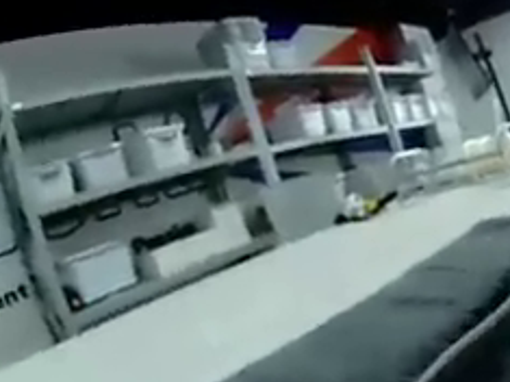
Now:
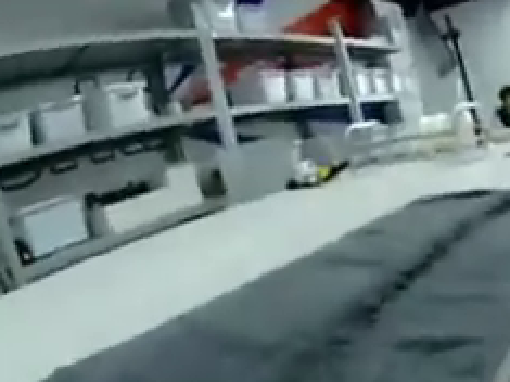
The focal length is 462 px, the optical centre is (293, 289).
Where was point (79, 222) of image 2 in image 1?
[127, 267]
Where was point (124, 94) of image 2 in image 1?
[163, 137]
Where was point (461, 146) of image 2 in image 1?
[507, 167]
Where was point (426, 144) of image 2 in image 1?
[471, 168]
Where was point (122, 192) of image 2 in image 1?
[168, 234]
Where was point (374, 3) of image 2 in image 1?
[401, 28]
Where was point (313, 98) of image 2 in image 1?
[352, 129]
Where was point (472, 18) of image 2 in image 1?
[498, 34]
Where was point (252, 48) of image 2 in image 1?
[287, 84]
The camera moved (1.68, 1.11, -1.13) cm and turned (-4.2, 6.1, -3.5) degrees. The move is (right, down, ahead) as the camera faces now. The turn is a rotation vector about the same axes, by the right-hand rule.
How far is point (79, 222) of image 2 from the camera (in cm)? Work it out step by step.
In image 1: (127, 267)
Lens distortion: too large to triangulate
Depth by eye: about 236.9 cm
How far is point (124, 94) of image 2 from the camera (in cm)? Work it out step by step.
In image 1: (163, 137)
Lens distortion: too large to triangulate
Depth by eye: about 228.7 cm
